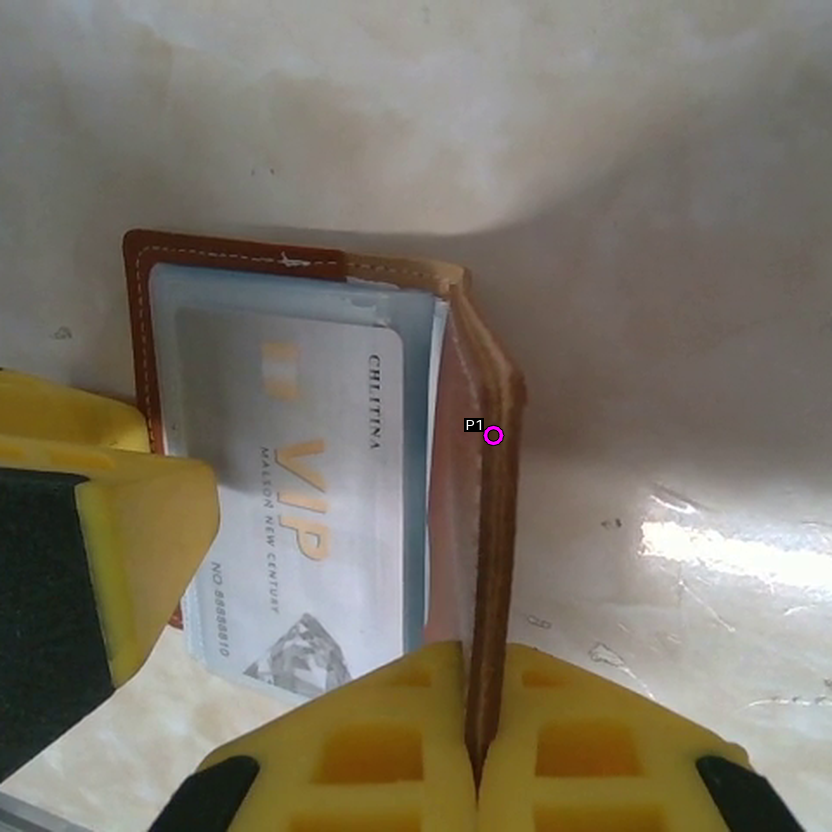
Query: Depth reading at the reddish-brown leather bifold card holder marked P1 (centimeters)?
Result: 6.1
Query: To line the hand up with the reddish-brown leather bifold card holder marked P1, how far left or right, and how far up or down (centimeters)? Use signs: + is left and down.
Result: -0.1, -4.5
